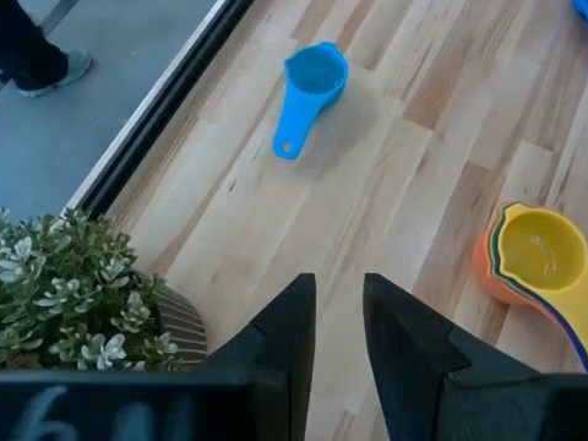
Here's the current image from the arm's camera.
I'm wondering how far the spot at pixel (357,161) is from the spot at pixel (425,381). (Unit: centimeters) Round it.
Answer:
~38 centimeters
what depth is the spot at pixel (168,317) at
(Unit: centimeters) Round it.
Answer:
~29 centimeters
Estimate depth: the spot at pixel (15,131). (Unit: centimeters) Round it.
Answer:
~153 centimeters
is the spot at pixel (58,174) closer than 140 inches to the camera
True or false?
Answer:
True
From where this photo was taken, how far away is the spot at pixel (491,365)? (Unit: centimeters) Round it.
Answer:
~6 centimeters
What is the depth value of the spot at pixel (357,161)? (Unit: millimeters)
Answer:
~427 millimeters
